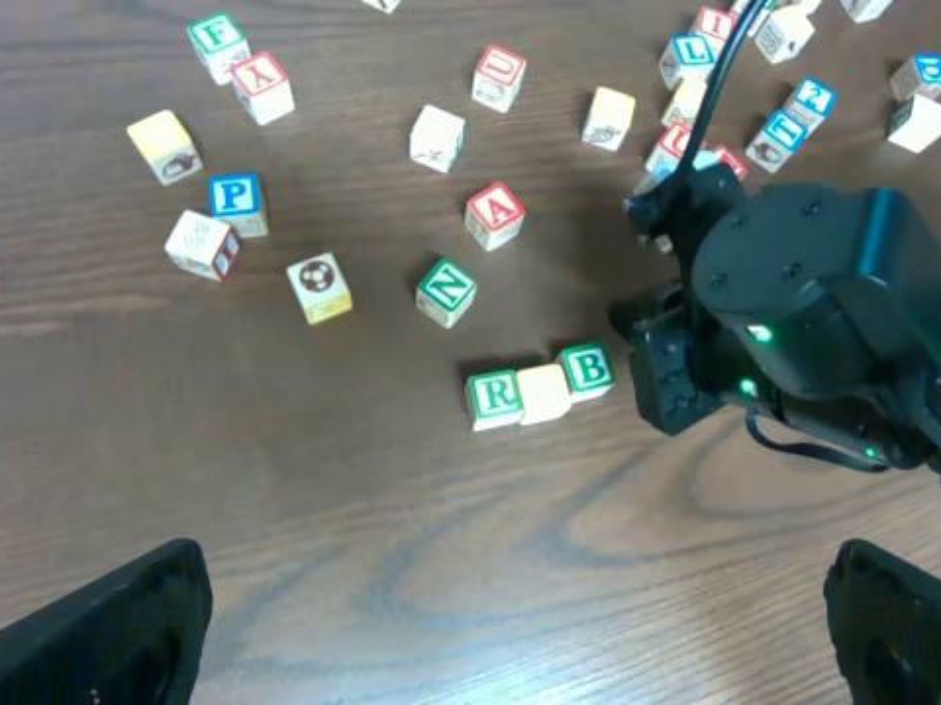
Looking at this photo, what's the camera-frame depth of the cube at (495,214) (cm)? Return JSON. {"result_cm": 43.1}
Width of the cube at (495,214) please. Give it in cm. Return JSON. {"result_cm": 3.8}
